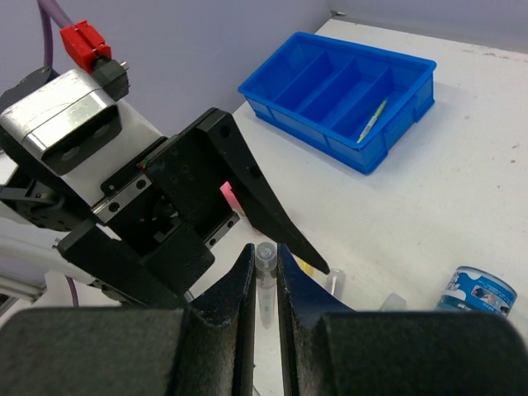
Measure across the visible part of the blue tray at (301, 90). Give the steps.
Actual span ≈ 20.6 cm
Edges: (310, 144), (363, 45)
Span in pixels = √((363 − 310)² + (144 − 45)²) = 112 px
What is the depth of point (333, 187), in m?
0.570
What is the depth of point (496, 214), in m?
0.437
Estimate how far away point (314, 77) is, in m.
0.698
